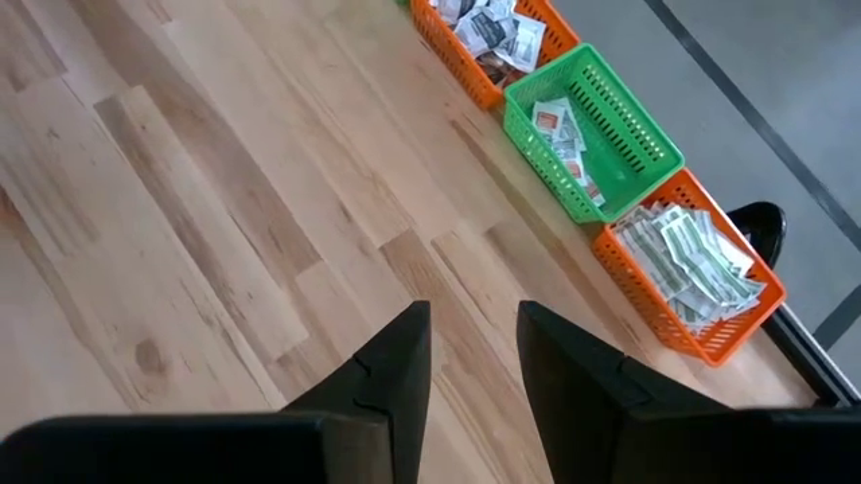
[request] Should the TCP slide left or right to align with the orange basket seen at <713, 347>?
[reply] Right.
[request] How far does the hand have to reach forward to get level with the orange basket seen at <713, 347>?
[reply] 22.7 centimetres.
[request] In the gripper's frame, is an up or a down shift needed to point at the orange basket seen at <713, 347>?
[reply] Down.
